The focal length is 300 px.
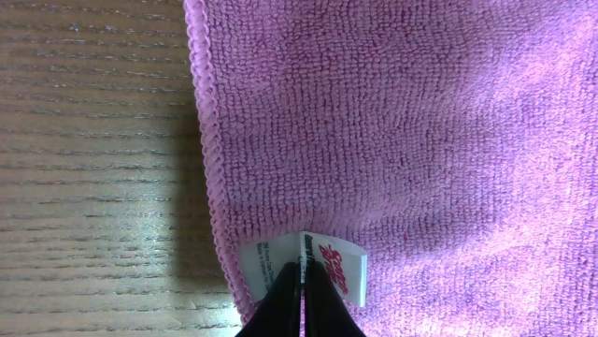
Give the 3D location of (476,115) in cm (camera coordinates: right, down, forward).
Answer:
(4.9, -1.5, 8.4)

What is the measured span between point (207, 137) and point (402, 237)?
61mm

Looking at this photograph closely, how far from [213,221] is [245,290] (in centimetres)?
2.1

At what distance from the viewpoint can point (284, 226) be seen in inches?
3.27

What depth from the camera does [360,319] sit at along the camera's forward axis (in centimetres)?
9.2

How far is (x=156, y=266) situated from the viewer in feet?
0.294

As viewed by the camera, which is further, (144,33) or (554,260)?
(554,260)

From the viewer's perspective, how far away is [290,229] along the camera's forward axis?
0.274 ft

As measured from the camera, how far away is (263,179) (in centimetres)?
8.0

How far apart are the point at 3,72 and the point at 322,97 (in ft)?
0.260

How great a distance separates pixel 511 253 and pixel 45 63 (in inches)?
5.58

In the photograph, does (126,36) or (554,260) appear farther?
(554,260)

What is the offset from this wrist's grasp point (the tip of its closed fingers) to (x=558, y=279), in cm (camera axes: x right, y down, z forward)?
(8.6, 0.3, 0.4)

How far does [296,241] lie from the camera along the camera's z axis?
8.4 cm

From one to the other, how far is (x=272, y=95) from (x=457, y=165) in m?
0.055

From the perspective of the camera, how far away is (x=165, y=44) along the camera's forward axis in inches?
3.04

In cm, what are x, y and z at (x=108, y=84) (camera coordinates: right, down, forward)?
(-5.0, -2.2, 7.8)

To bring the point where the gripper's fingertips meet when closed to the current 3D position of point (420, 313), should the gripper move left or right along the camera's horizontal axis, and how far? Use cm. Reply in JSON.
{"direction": "right", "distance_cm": 3.8}

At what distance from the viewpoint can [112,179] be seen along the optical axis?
8.3 cm

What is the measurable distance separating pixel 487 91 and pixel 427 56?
0.020 meters

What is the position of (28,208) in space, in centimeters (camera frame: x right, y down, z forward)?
(-7.5, 1.1, 8.2)

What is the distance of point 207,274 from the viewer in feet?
0.302

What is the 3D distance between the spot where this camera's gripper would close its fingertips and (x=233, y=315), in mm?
25
